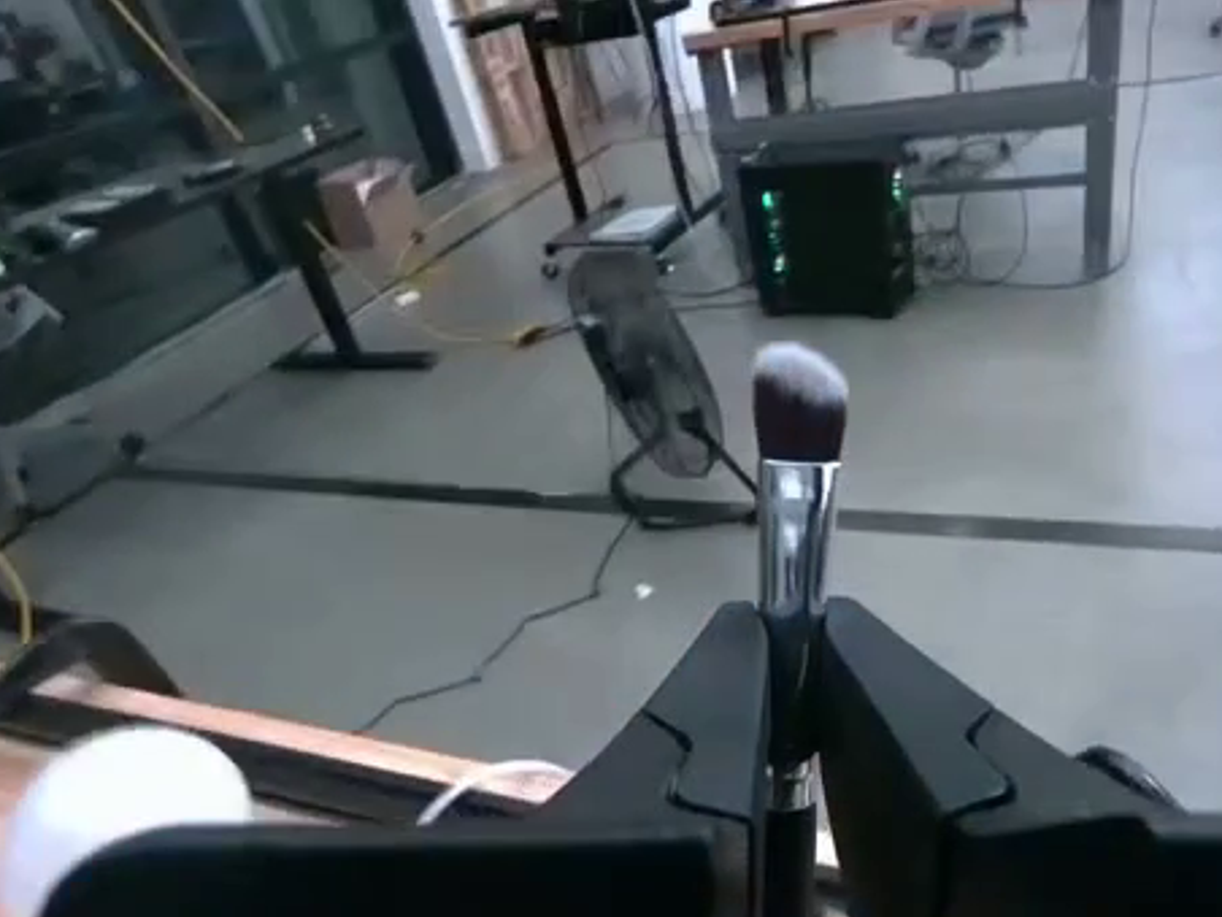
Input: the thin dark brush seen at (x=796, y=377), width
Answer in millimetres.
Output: 10 mm
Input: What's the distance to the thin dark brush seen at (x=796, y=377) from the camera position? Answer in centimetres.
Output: 10 cm
